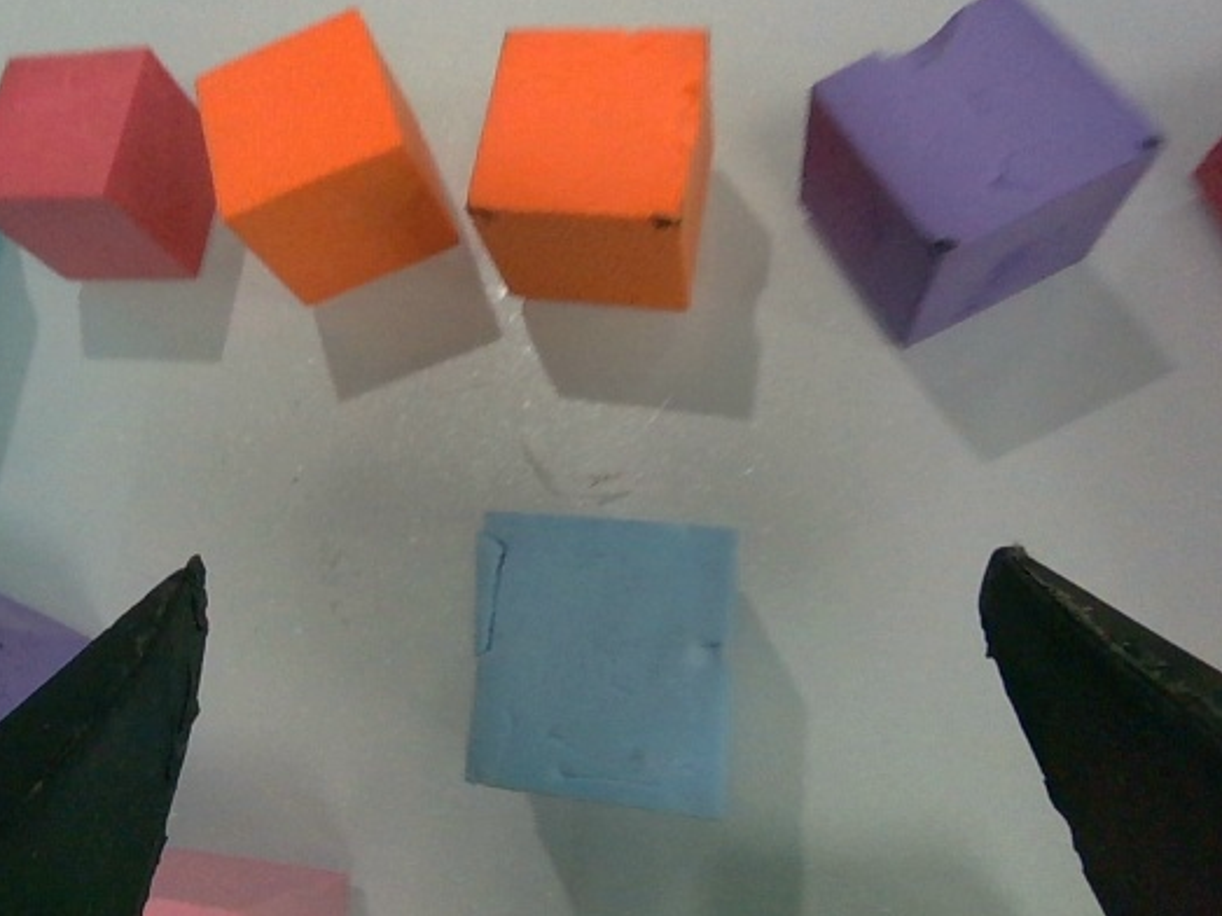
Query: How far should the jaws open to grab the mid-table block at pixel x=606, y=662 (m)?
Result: 0.055 m
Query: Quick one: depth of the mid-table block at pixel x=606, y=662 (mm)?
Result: It's roughly 204 mm from the lens.
